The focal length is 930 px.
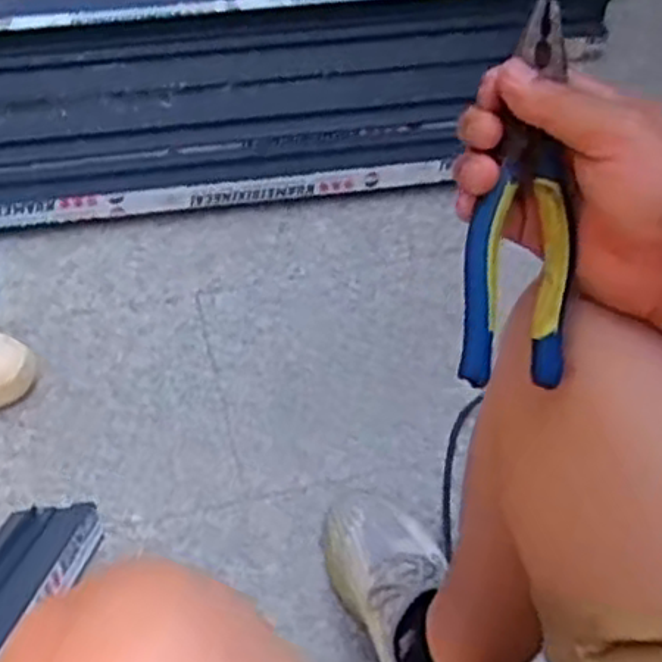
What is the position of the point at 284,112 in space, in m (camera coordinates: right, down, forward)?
(-0.069, -0.327, 1.367)

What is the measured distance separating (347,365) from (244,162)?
365mm

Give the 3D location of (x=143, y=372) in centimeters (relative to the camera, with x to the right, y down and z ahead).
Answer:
(-22.6, 5.0, 110.9)

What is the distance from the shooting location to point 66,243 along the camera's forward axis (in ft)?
4.025

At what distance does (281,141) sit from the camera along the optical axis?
1344mm

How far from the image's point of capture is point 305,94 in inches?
54.97

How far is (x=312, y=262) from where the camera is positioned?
1.242 meters

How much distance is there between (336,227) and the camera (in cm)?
129.5

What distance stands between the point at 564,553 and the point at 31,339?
791 millimetres

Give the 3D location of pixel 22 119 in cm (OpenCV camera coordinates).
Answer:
(-44.5, -30.4, 129.6)

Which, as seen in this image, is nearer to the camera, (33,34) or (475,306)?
(475,306)

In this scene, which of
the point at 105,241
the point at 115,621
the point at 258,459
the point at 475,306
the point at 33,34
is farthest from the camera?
the point at 33,34

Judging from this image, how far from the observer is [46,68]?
1432 millimetres

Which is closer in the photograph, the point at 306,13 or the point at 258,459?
the point at 258,459

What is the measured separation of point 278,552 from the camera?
3.233 ft

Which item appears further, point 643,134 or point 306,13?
point 306,13

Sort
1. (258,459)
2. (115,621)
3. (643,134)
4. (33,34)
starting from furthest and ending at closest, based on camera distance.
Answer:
(33,34)
(258,459)
(643,134)
(115,621)

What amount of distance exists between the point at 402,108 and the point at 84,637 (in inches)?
44.67

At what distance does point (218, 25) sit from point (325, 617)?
97.6cm

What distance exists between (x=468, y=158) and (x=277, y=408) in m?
0.662

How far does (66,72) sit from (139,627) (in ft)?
4.019

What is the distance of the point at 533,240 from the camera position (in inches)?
20.11

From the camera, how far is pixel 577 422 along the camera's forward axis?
48.4 cm
